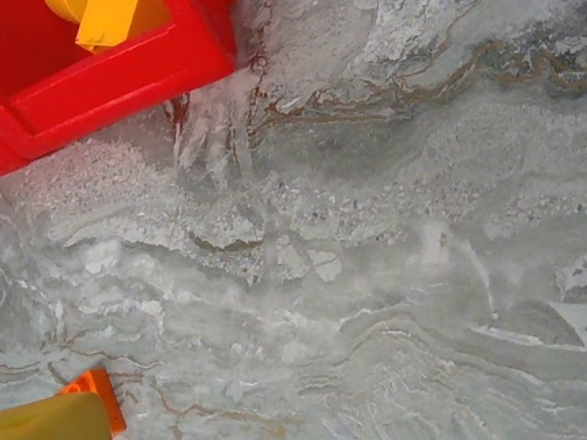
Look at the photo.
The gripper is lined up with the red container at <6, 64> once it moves 16.9 cm to the left and 3.0 cm up.
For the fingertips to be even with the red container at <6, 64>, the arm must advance 18.6 cm.
